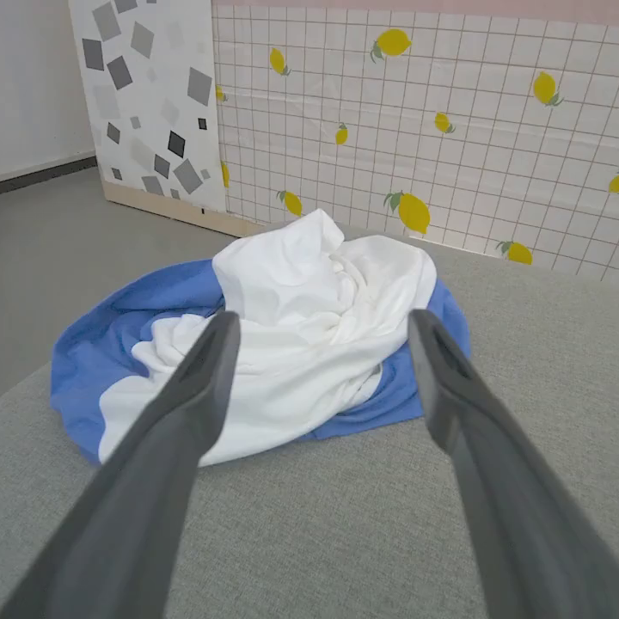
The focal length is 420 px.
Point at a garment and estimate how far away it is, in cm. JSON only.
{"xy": [325, 375], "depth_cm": 25.9}
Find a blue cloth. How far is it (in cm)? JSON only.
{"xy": [175, 291], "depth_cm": 35.5}
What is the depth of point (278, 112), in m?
1.042
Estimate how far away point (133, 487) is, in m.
0.063
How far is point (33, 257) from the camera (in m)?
1.204
